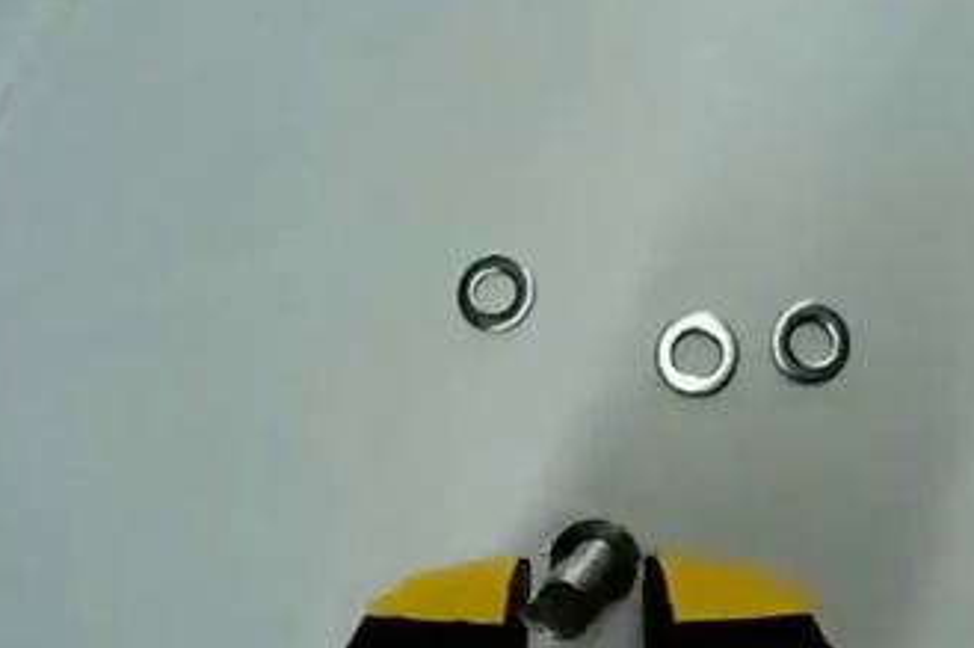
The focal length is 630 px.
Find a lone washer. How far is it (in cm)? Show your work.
Position in the image: (495, 291)
Opposite edges: (457, 292), (534, 292)
Apparent span = 534 - 457 = 77 px
Actual span ~ 2.0 cm
Depth = focal length * actual span / apparent span = 630 * 2.0 / 77 = 16.4 cm
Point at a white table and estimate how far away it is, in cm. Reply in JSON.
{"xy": [333, 36], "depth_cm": 19.3}
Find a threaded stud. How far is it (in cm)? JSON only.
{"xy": [578, 575], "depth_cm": 12.1}
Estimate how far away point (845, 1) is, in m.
0.172
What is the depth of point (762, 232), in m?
0.153
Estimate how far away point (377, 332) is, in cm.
15.7
